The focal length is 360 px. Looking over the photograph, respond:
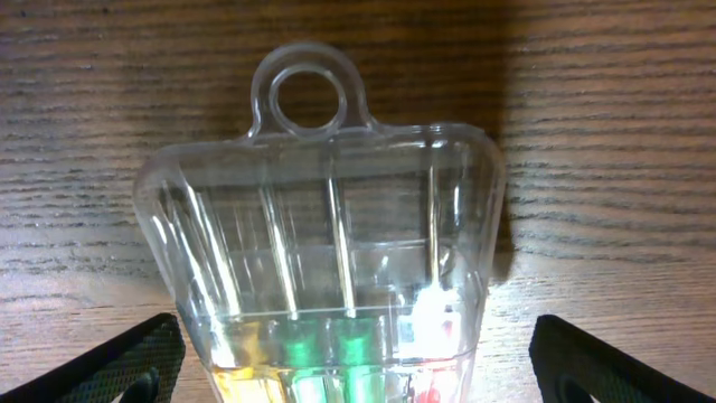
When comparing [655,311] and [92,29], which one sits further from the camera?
[655,311]

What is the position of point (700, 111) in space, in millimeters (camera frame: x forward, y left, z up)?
(83, -80, 21)

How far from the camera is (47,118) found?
81 mm

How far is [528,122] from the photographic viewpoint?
0.084m

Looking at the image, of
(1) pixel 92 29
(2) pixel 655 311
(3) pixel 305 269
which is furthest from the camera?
(2) pixel 655 311

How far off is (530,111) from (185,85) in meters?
0.077

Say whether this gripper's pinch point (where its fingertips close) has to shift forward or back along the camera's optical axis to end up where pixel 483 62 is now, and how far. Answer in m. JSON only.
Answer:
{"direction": "back", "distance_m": 0.018}

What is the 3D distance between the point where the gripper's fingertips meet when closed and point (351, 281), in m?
0.013

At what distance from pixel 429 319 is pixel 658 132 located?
73 millimetres

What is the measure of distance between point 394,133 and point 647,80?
0.058 m

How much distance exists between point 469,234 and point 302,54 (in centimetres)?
6.0

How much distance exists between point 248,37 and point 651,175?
102 mm

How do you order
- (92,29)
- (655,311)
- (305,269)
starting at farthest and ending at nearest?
(655,311) > (305,269) > (92,29)

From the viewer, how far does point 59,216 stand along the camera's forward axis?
0.093 m

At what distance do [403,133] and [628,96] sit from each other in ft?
0.170

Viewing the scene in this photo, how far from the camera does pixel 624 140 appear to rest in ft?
0.283

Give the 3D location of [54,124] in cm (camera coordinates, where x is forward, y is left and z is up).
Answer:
(8.1, 6.8, 1.7)

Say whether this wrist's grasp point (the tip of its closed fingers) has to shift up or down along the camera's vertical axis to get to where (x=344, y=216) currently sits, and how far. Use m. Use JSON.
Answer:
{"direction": "up", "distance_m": 0.031}

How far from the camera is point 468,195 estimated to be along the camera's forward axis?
0.090 metres

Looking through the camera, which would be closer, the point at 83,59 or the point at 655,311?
the point at 83,59

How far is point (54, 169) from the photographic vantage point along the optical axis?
3.40 inches

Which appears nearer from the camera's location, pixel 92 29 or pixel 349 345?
pixel 92 29

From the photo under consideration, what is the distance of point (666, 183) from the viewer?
0.304 feet

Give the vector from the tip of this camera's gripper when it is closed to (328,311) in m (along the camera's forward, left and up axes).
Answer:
(0.003, 0.007, 0.005)

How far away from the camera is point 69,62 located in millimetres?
75

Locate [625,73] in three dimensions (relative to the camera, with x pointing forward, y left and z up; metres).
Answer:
(0.079, -0.059, 0.028)

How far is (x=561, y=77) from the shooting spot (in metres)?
0.079
